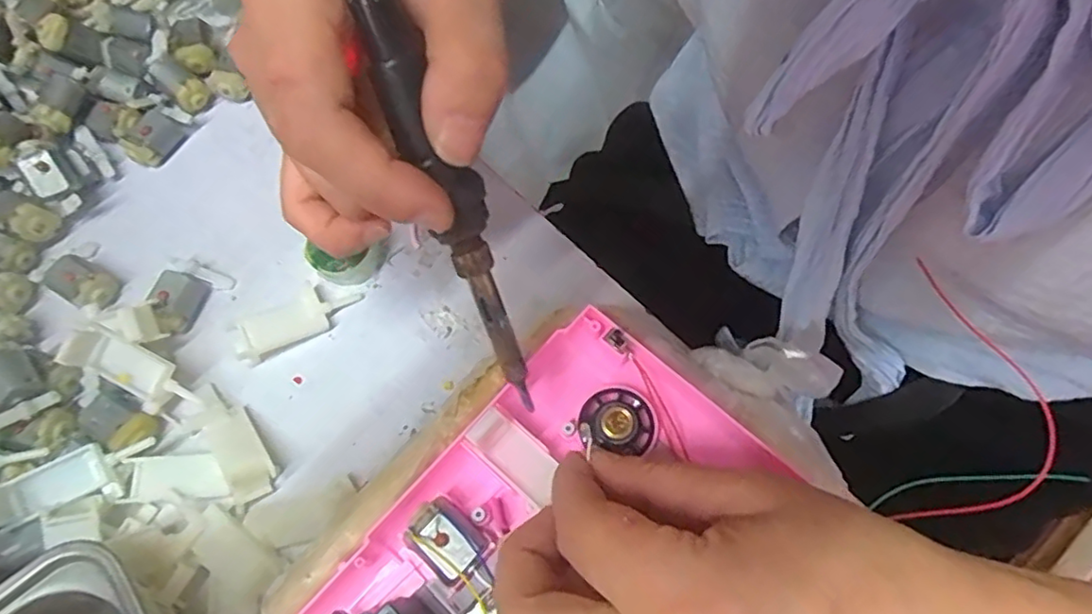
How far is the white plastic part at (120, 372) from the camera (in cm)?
26.6
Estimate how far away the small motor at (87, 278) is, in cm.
29.1
